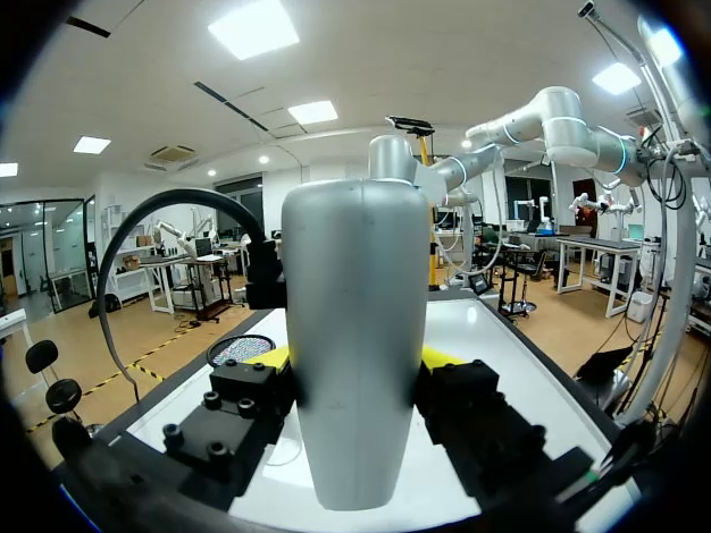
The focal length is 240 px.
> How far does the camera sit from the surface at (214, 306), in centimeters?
about 286.6 cm
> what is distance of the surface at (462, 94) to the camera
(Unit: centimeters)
about 228.7 cm
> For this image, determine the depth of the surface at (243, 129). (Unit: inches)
about 116.3 in
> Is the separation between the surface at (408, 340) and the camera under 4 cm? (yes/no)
no
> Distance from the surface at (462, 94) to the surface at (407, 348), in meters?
about 3.444 m
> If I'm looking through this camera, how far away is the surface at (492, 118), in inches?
about 112.1 in
